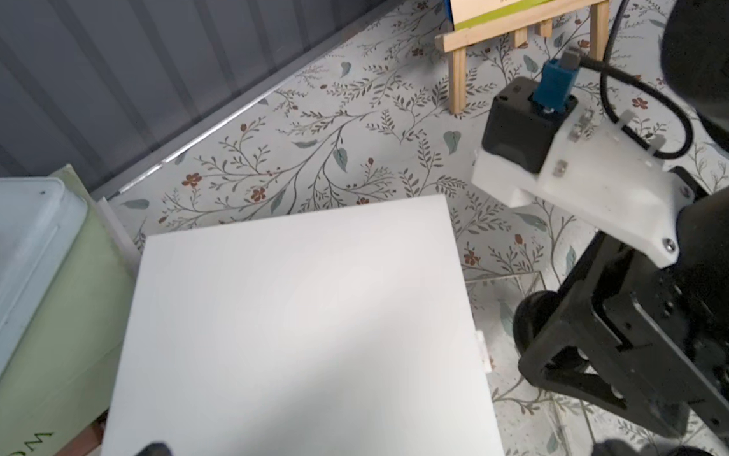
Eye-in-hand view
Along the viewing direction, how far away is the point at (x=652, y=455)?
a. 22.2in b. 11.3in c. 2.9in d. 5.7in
b
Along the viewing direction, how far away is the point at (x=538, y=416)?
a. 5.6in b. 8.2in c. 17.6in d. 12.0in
d
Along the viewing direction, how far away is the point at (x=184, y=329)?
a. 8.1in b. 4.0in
a
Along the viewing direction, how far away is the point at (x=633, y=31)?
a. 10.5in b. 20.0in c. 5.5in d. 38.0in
b
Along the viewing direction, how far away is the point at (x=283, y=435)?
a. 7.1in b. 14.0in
a
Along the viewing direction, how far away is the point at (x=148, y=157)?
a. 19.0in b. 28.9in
a
